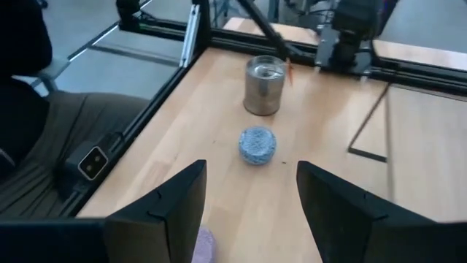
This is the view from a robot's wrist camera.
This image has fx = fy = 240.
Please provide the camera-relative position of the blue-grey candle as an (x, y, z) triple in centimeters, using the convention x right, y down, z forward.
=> (4.0, 2.5, 38.4)
